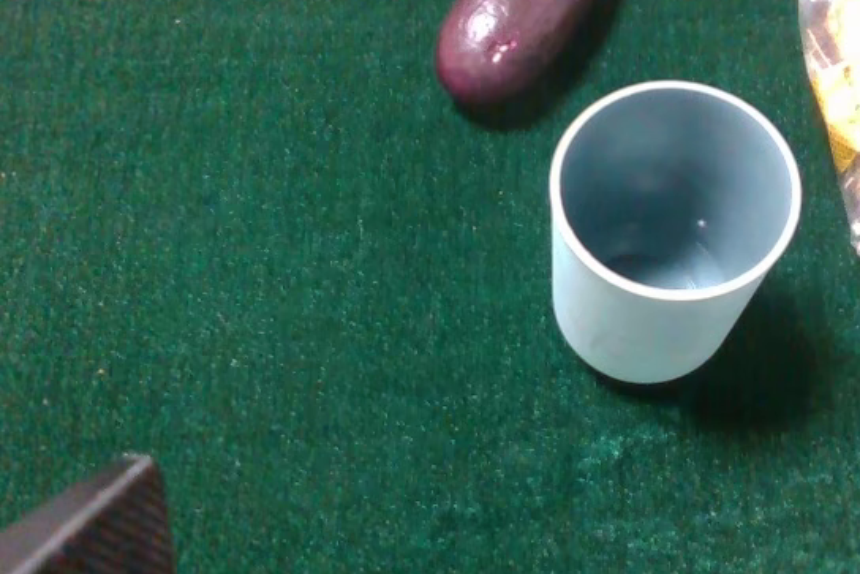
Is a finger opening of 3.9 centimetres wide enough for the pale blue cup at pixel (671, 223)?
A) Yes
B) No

B

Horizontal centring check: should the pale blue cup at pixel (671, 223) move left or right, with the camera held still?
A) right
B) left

B

